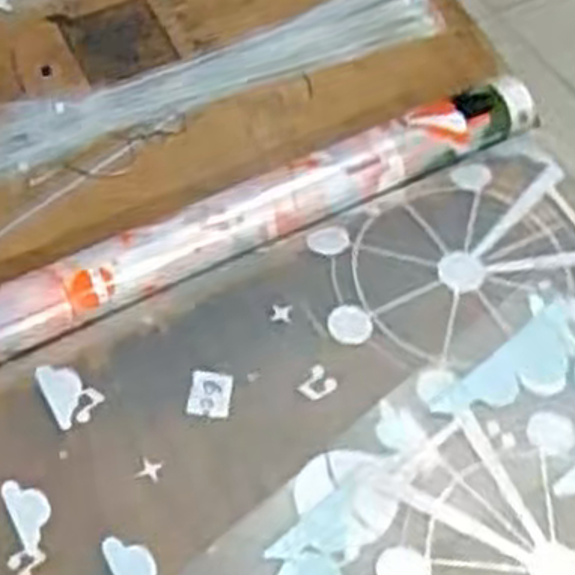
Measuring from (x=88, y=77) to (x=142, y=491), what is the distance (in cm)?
36.0

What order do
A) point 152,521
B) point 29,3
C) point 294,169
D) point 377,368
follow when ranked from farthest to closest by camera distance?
point 29,3 → point 294,169 → point 377,368 → point 152,521

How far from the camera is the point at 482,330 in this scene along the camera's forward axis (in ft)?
2.437

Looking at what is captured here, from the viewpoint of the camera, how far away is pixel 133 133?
2.791 ft

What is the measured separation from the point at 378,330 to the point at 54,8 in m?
0.395

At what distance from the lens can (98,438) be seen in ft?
2.247

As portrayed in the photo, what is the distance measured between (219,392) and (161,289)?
9.8 centimetres

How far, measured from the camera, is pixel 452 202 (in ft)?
2.640

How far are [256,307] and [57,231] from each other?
16.6 cm

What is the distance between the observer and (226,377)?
71.1 cm

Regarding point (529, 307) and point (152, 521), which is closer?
point (152, 521)

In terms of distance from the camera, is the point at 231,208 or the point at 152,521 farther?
the point at 231,208

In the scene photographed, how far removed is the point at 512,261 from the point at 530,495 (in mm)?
168

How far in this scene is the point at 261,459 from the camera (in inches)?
26.93

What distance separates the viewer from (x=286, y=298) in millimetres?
750

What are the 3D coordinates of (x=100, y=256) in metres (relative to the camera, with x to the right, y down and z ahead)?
(-0.128, -0.021, 0.746)

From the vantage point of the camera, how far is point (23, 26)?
88.1 centimetres

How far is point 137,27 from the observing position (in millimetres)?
885

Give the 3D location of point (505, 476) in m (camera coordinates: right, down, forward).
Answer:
(0.130, 0.113, 0.691)

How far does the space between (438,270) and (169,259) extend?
0.185m

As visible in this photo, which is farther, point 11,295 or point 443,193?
point 443,193

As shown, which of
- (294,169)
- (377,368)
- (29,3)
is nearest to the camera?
(377,368)

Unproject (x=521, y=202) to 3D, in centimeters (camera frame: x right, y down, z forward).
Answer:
(16.6, -6.1, 80.3)
